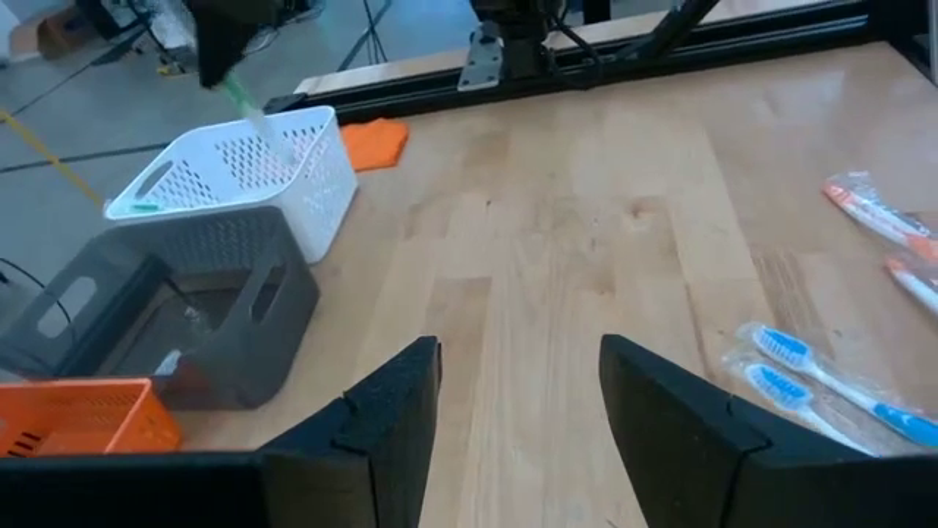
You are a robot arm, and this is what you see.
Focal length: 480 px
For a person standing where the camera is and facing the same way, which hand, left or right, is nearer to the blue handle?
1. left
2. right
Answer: 2
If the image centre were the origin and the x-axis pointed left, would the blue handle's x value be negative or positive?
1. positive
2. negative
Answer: 2
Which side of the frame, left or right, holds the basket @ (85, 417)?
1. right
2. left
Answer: 2
